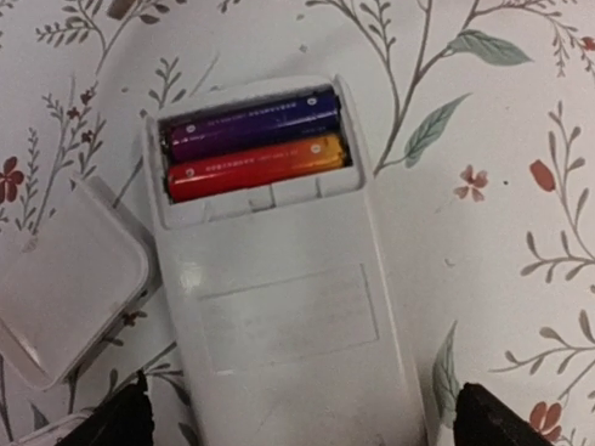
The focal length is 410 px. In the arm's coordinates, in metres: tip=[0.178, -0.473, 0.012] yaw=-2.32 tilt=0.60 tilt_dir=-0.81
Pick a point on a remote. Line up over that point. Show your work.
Remote: at (283, 328)
Going straight down, the gripper lands at: (303, 409)
Error right in the picture: about -0.004 m
Error up in the picture: about 0.022 m
Picture right, in the arm's axes = (cos(yaw), sin(yaw)) = (cos(-2.32), sin(-2.32)) = (-0.681, -0.732)
Picture up, in the arm's axes = (-sin(yaw), cos(yaw)) = (0.732, -0.681)
Move = error right * picture right + error up * picture up = -0.004 * (-0.681, -0.732) + 0.022 * (0.732, -0.681) = (0.019, -0.012) m
Target = tip + move = (0.178, -0.473) + (0.019, -0.012) = (0.197, -0.485) m
Distance to move = sqrt(0.019^2 + (-0.012)^2) = 0.022 m
Lined up to begin with (within 0.02 m)? 0.022 >= 0.02, so no
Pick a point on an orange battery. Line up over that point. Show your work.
Orange battery: at (259, 165)
Going straight down, the gripper lands at: (303, 409)
Error right in the picture: about -0.010 m
Error up in the picture: about 0.059 m
Picture right, in the arm's axes = (cos(yaw), sin(yaw)) = (cos(-2.32), sin(-2.32)) = (-0.681, -0.732)
Picture up, in the arm's axes = (-sin(yaw), cos(yaw)) = (0.732, -0.681)
Move = error right * picture right + error up * picture up = -0.010 * (-0.681, -0.732) + 0.059 * (0.732, -0.681) = (0.050, -0.033) m
Target = tip + move = (0.178, -0.473) + (0.050, -0.033) = (0.228, -0.506) m
Distance to move = sqrt(0.050^2 + (-0.033)^2) = 0.060 m
Lined up to begin with (within 0.02 m)? 0.060 >= 0.02, so no
